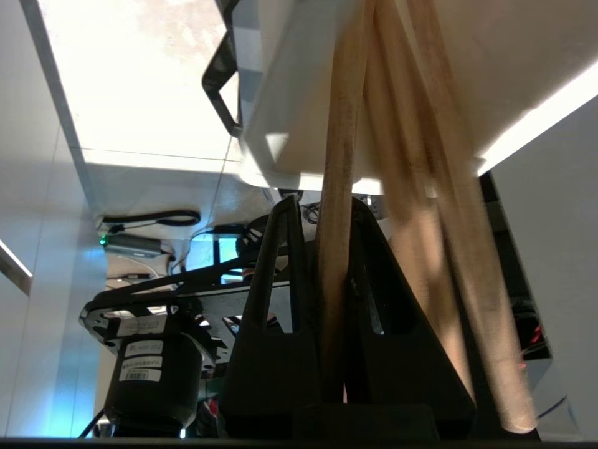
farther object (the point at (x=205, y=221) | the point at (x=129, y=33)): the point at (x=205, y=221)
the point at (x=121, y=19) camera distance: 71.3 cm
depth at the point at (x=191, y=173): 113.8 cm
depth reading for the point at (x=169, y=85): 85.8 cm
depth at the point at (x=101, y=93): 84.7 cm
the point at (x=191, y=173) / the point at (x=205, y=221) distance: 26.5 cm
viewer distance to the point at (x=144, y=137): 98.8 cm
